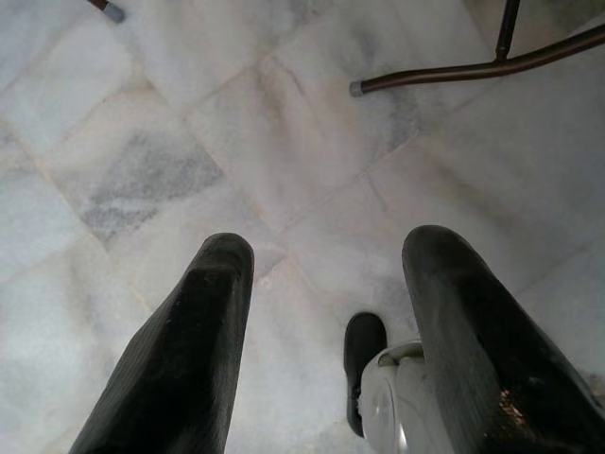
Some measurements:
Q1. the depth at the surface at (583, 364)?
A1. 624 mm

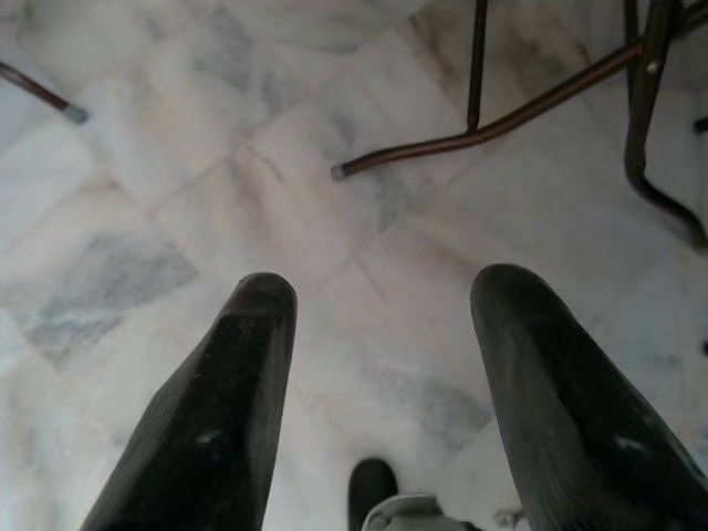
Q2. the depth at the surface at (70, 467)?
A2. 613 mm

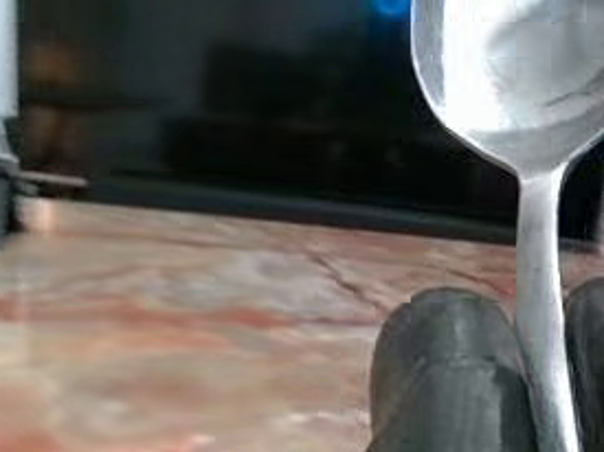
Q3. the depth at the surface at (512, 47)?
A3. 127 mm

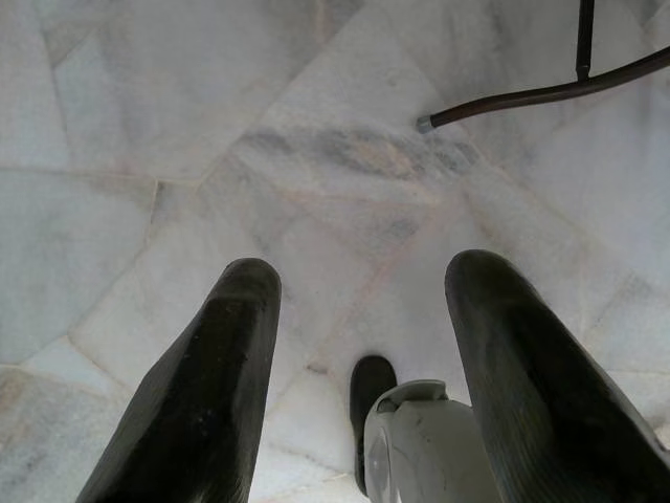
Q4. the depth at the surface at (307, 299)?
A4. 648 mm

